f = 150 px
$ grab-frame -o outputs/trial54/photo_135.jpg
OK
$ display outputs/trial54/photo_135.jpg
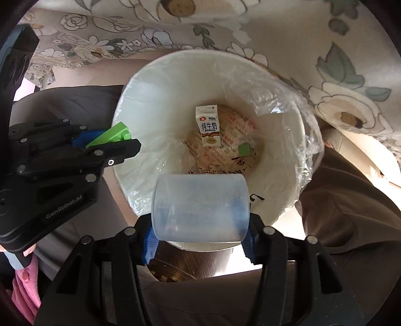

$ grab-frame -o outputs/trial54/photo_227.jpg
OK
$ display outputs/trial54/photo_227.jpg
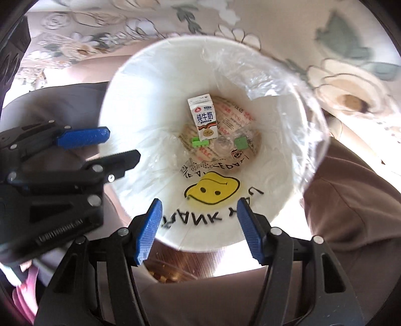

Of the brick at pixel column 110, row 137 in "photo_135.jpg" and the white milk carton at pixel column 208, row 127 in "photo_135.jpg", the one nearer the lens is the brick.
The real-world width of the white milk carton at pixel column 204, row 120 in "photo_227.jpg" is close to 4.9 cm.
